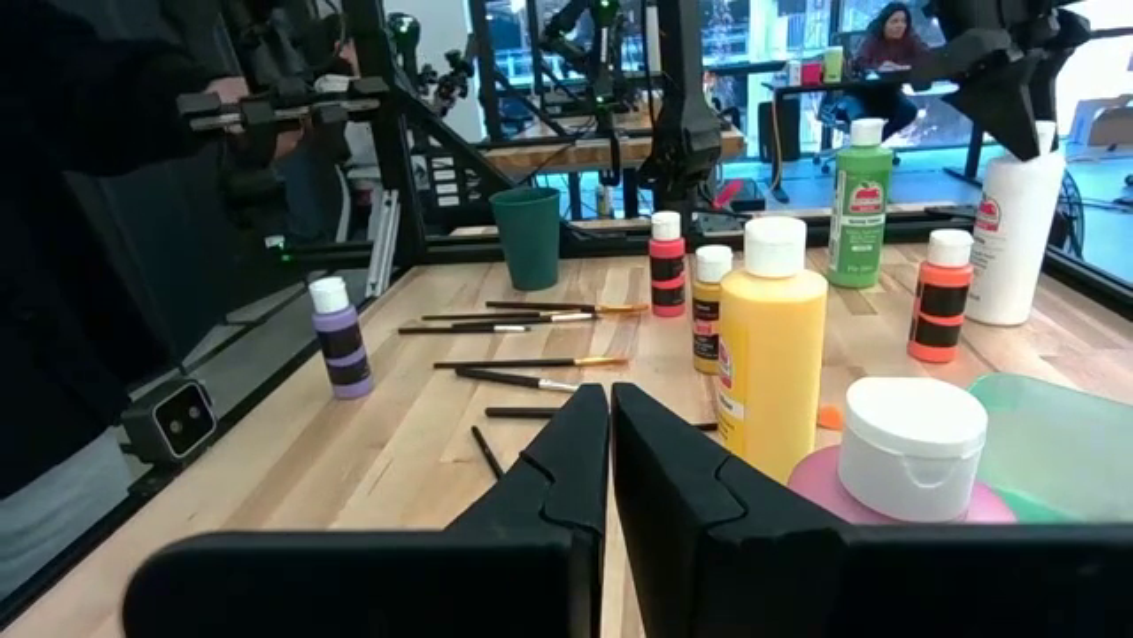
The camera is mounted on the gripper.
1. Suppose the tall yellow bottle at [772, 293] leans over sideways onto the tall white bottle at [1024, 183]. Which side of the tall yellow bottle at [772, 293] should be propped, right or left, camera's view?
right
2. If the tall white bottle at [1024, 183] were pushed to the left in the image, would it end up nearer the photo's centre?
yes
3. If I flick the purple bottle at [337, 316] sideways toward whichever left-or-right border of the image is closest, does it go left or right?
left
4. With two side-by-side cameras at this spot, which would have the bigger pixel offset between views: the tall yellow bottle at [772, 293] or the purple bottle at [337, 316]?
the tall yellow bottle
5. Does a tool sliding straight from the tall yellow bottle at [772, 293] to the purple bottle at [337, 316] move toward the image's left edge?
yes
6. If the two objects were slid sideways until they lined up along the camera's line of sight, which would be blocked from view, the tall white bottle at [1024, 183] or the tall yellow bottle at [772, 293]?
the tall white bottle
